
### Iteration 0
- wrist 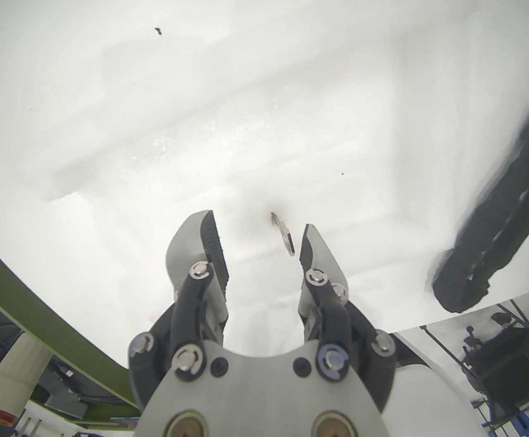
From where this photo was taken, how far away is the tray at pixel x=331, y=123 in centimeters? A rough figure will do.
Approximately 13 centimetres.

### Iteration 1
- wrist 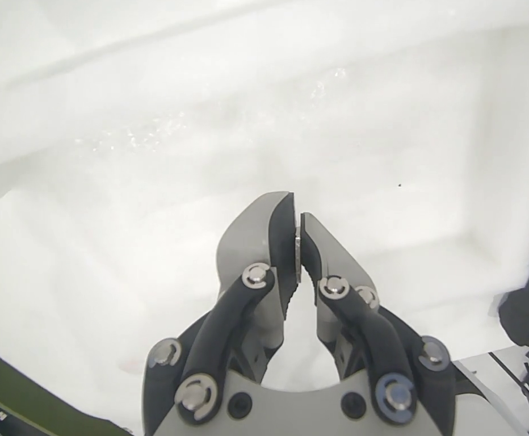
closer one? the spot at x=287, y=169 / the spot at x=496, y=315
The nearer one is the spot at x=287, y=169.
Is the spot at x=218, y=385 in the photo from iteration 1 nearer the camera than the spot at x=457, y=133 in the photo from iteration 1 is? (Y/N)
Y.

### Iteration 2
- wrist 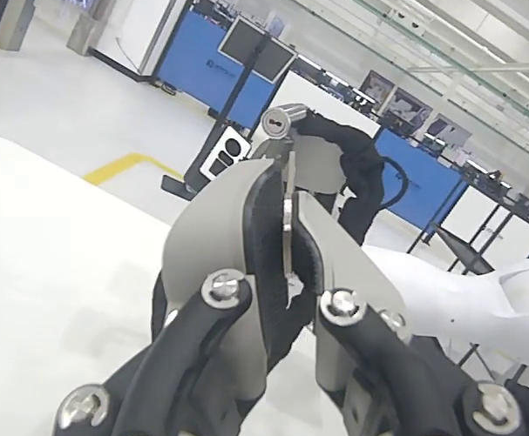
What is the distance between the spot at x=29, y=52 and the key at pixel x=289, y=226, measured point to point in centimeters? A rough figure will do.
approx 400 centimetres
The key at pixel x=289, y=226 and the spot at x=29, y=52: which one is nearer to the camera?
the key at pixel x=289, y=226
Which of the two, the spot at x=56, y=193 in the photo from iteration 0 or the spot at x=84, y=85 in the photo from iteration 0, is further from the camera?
The spot at x=56, y=193 in the photo from iteration 0 is further.

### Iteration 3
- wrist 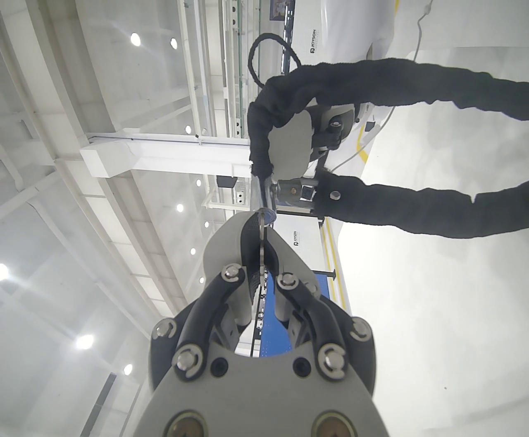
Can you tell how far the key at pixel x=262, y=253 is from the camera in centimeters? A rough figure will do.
Depth: 11 centimetres.
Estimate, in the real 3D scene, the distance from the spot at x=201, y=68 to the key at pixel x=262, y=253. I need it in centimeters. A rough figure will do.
Looks like 556 centimetres.
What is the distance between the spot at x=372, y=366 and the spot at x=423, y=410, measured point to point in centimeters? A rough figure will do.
Roughly 35 centimetres.
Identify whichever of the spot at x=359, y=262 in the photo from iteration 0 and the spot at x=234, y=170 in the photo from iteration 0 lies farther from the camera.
I'd go with the spot at x=359, y=262 in the photo from iteration 0.
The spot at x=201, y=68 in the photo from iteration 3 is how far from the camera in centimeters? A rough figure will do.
Roughly 420 centimetres.
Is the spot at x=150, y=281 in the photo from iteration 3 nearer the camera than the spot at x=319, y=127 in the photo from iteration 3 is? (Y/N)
N.
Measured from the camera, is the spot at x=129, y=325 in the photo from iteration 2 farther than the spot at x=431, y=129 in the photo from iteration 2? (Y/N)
N.
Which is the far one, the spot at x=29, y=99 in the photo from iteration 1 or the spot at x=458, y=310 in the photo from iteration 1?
The spot at x=458, y=310 in the photo from iteration 1 is deeper.
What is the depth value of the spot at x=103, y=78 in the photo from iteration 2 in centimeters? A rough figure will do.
Its depth is about 378 centimetres.
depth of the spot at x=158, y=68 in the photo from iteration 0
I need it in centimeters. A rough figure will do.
About 12 centimetres from the camera.
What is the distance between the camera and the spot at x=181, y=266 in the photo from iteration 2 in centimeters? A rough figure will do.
Around 11 centimetres.
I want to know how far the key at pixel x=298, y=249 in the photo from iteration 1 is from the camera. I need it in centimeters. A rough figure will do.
Around 12 centimetres.
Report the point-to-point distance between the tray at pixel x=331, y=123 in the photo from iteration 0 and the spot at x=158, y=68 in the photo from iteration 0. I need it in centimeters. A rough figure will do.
Best guess: 12 centimetres.
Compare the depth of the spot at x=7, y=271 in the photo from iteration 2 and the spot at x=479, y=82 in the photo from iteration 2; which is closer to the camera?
I'd say the spot at x=7, y=271 in the photo from iteration 2.
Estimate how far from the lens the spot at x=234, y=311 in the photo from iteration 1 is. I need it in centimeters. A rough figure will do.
Looks like 8 centimetres.
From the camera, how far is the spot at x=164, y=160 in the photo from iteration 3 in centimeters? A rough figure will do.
Its depth is about 440 centimetres.
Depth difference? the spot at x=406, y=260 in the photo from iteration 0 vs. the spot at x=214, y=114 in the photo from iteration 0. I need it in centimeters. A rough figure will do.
Looks like 8 centimetres.
